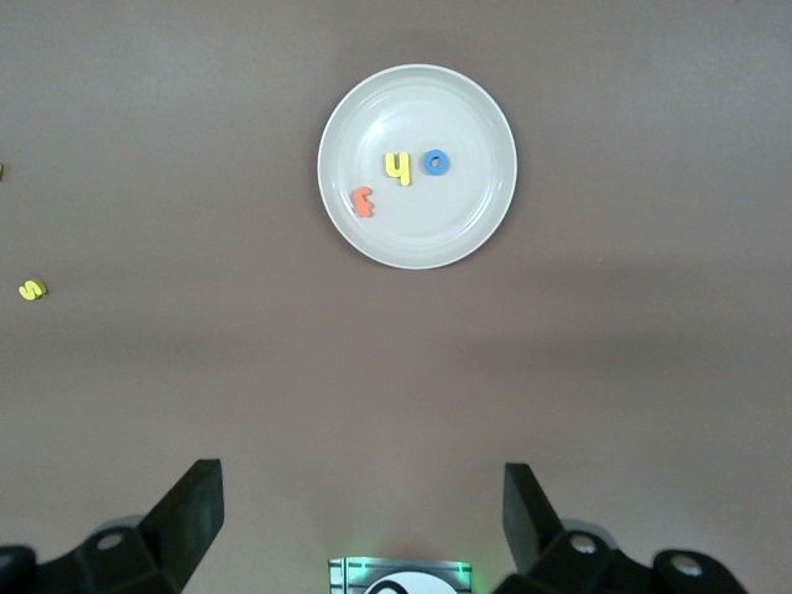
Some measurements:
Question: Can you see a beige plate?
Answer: Yes

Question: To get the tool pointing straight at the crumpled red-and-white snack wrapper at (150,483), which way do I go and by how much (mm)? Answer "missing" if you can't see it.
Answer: missing

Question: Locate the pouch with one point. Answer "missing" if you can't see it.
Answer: missing

